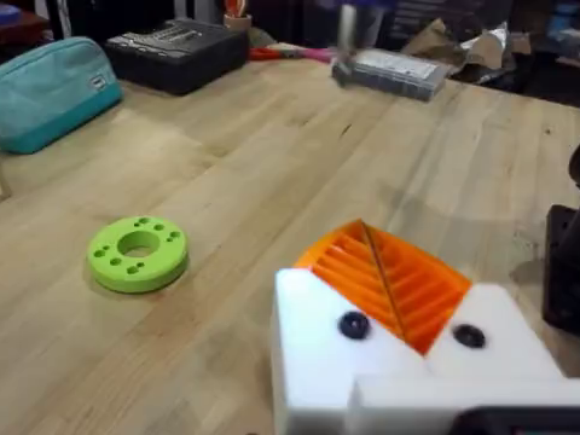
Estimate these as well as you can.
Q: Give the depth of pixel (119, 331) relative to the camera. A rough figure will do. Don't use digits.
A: thirty-four centimetres
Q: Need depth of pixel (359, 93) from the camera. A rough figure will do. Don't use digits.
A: eighty centimetres
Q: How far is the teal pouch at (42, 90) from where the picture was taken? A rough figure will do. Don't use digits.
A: fifty-four centimetres
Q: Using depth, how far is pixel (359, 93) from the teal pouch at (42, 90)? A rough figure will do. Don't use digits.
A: fifty-one centimetres
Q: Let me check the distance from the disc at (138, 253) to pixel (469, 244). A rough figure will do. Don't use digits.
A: thirty-four centimetres
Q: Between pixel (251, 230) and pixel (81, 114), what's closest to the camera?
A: pixel (251, 230)
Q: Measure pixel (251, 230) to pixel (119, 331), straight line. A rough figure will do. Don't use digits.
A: seventeen centimetres
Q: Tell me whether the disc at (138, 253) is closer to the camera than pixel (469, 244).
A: yes
